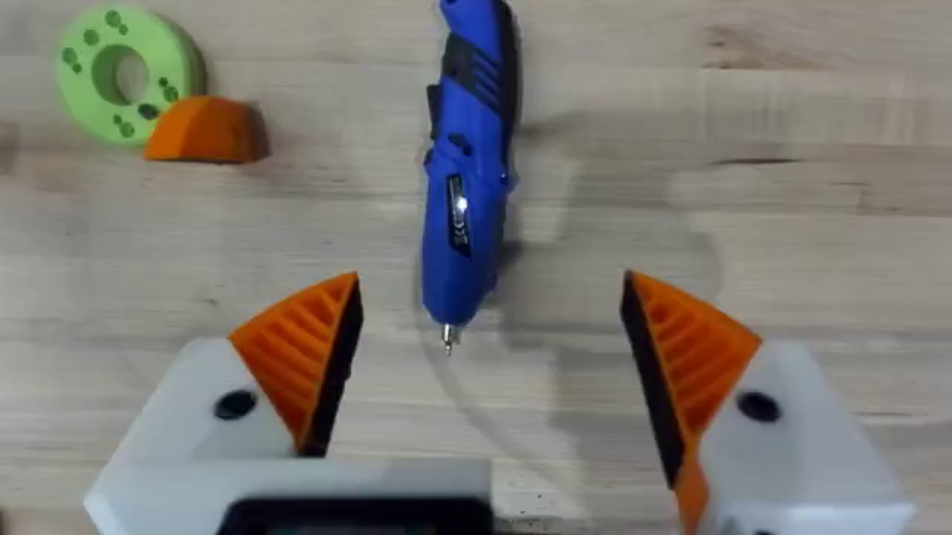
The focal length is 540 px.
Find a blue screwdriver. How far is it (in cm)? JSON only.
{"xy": [469, 165], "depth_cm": 32.7}
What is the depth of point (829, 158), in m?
0.356
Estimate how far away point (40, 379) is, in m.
0.406
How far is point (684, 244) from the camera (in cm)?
36.8
